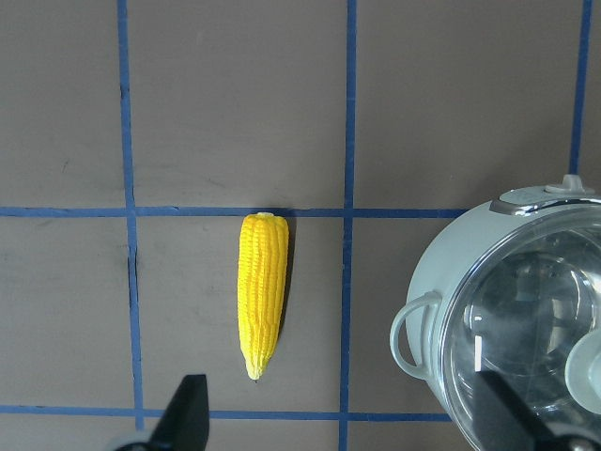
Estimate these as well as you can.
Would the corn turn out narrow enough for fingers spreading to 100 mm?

Yes

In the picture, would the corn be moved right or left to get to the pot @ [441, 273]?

Right

